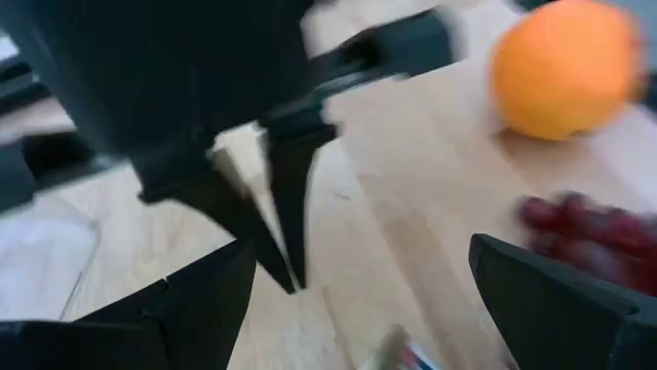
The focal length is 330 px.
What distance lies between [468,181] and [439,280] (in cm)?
6.6

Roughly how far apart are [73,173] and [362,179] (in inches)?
6.14

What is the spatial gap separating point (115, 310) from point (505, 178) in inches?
8.14

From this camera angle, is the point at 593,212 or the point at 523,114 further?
the point at 523,114

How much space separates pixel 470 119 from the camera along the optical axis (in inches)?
9.04

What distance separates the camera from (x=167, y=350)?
6.1 cm

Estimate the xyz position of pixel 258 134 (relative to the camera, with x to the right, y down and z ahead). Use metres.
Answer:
(-0.058, -0.043, 0.265)

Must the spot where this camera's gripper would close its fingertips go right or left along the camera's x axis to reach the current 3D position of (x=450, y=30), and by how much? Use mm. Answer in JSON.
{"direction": "right", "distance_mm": 31}

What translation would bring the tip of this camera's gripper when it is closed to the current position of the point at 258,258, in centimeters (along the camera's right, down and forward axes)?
(-4.1, 1.0, 3.0)

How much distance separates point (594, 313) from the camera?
0.06 meters

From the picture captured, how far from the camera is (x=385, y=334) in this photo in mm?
174

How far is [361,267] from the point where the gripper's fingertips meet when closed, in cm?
9.0

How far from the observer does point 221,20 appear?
6.8cm

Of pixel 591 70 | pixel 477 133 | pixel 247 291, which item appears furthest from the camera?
pixel 477 133

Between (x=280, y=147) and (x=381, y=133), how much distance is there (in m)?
0.14

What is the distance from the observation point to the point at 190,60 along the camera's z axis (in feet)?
0.24

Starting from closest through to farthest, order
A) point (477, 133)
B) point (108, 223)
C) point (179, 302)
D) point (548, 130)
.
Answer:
point (179, 302)
point (548, 130)
point (477, 133)
point (108, 223)

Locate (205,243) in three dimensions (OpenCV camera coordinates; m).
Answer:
(-0.085, 0.037, 0.225)

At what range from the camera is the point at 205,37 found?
0.231ft

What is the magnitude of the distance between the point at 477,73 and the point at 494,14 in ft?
0.23

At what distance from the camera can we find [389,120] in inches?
9.62

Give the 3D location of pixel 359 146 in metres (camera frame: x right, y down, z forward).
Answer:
(0.020, -0.030, 0.239)

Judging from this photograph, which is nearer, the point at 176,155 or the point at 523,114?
the point at 176,155

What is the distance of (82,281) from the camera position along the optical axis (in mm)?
228

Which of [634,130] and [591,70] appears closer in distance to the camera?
[591,70]

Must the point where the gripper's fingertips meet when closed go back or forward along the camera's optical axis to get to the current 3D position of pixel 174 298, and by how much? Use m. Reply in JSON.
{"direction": "back", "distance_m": 0.044}

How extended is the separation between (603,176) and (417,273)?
123mm
